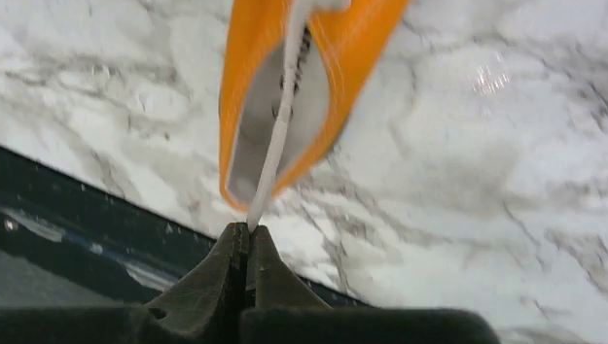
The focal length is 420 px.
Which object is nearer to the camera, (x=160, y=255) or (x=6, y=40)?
(x=6, y=40)

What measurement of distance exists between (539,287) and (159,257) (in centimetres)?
27.4

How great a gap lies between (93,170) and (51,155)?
36mm

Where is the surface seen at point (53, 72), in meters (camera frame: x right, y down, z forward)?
(-0.160, -0.064, 0.255)

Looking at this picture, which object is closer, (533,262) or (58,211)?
(533,262)

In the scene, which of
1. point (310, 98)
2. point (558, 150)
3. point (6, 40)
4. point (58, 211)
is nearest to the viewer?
point (310, 98)

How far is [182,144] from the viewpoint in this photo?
269mm

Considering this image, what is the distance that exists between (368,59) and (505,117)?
10.0 cm

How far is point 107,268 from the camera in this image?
1.166 feet

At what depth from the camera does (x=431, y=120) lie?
23.1 cm

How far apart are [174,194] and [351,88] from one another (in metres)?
0.176

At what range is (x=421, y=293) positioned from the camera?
0.303 m

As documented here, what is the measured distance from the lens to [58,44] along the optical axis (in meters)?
0.244

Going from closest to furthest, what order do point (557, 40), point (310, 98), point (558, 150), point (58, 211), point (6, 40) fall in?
point (310, 98) < point (557, 40) < point (558, 150) < point (6, 40) < point (58, 211)

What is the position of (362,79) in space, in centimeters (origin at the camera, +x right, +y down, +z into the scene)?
(2.2, -3.6, 16.7)

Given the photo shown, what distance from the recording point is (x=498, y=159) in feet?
0.776

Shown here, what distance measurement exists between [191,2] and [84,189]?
0.176m

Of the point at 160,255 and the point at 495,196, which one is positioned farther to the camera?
the point at 160,255

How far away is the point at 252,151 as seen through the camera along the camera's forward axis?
18.9 centimetres

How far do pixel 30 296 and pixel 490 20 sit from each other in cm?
46.7

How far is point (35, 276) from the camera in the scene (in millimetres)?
385

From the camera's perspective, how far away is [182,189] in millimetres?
290

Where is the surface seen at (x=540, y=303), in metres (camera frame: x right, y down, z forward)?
(0.154, 0.086, 0.288)
